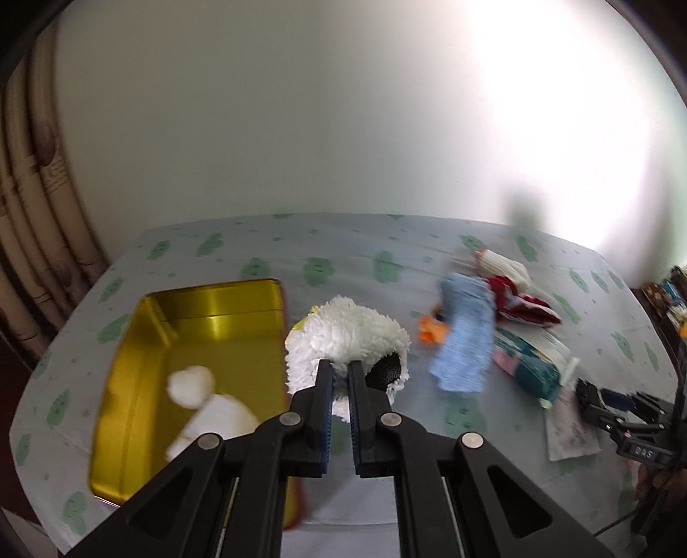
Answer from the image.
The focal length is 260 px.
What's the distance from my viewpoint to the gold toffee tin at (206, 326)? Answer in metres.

0.287 metres

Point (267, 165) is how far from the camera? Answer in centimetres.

41.8 centimetres

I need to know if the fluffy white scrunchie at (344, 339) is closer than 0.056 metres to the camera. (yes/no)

No

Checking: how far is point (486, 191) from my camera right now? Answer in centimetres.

41.4 centimetres

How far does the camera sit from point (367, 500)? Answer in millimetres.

158 millimetres

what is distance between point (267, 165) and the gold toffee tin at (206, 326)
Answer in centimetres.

30.1 centimetres

